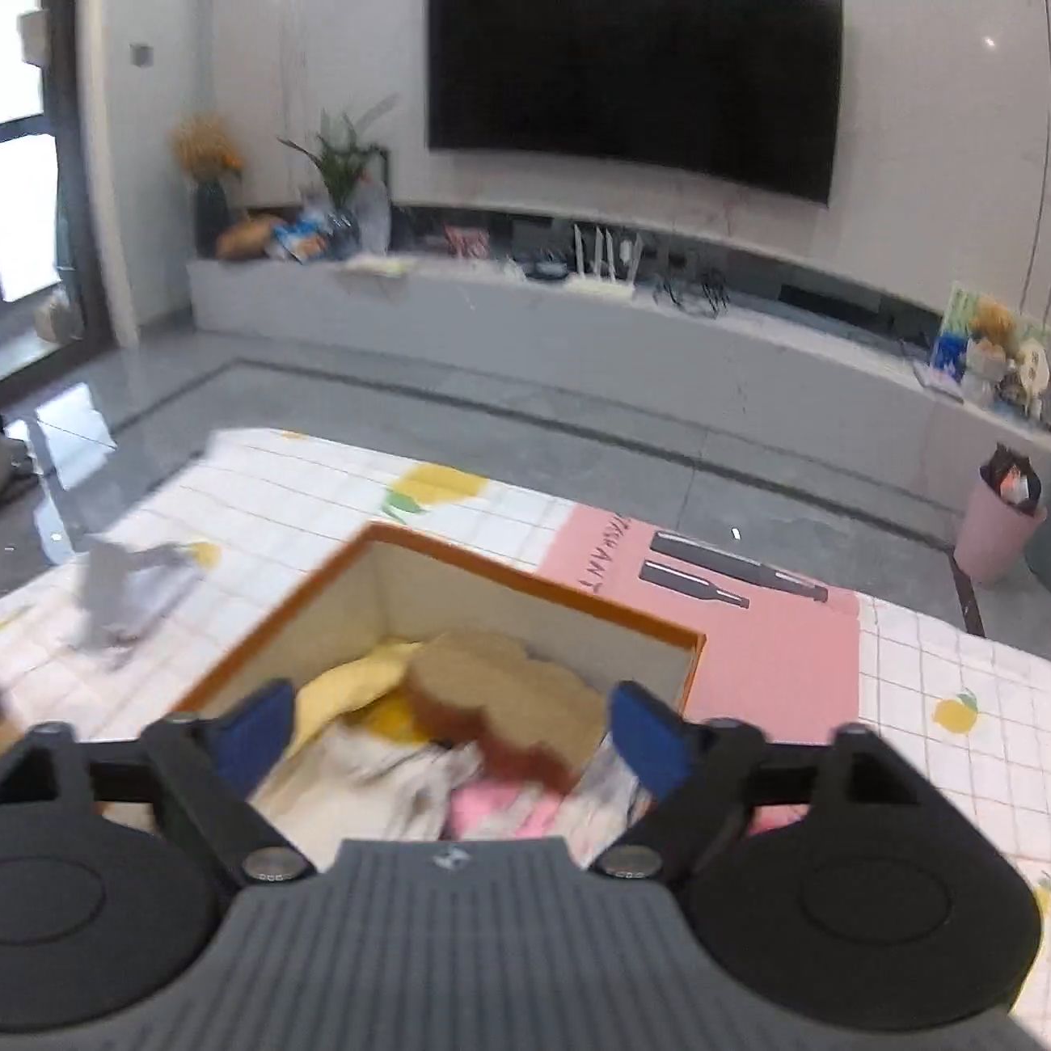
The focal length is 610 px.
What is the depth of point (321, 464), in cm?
60.7
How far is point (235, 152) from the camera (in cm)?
193.9
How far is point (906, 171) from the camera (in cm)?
103.9
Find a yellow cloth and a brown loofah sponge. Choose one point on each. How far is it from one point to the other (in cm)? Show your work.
Yellow cloth: pixel (348, 684), depth ≈ 33.3 cm
Brown loofah sponge: pixel (509, 700), depth ≈ 29.8 cm
Difference in the image plane ≈ 8.8 cm
Depth difference = 33.3 − 29.8 = 3.5 cm
Straight-line distance = √(difference in the image plane² + depth difference²) = √(8.8² + 3.5²) = 9.5 cm
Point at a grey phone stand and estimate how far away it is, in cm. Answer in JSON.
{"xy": [121, 595], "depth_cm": 40.0}
